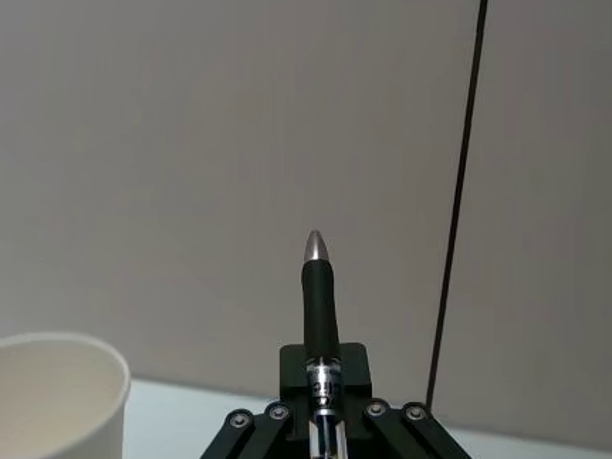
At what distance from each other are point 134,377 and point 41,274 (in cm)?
10.5

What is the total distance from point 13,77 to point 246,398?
0.275 meters

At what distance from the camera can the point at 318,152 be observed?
13.50 inches

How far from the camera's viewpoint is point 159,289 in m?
0.403

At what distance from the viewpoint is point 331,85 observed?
0.325m

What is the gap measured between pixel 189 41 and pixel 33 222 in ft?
0.591

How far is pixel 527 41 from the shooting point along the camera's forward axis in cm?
29.7

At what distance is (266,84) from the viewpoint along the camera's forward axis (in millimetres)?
332

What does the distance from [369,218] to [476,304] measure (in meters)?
0.089

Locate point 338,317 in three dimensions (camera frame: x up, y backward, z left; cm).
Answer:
(-5.9, -38.4, -2.2)

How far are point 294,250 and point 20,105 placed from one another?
0.679 ft

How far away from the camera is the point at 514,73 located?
304 millimetres

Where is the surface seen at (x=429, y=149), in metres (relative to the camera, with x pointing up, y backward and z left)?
(0.047, -0.330, -0.073)

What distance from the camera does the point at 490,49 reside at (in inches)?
11.88

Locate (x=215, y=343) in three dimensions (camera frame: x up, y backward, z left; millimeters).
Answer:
(-82, -412, 66)

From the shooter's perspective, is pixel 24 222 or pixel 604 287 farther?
pixel 24 222

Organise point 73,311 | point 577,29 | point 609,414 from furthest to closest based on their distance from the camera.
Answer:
point 73,311, point 609,414, point 577,29

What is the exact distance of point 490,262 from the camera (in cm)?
34.9

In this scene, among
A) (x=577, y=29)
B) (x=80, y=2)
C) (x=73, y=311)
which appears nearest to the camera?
(x=577, y=29)

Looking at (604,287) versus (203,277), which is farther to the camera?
(203,277)

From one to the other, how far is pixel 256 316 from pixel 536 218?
0.195m

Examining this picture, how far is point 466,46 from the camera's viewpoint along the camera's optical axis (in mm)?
303
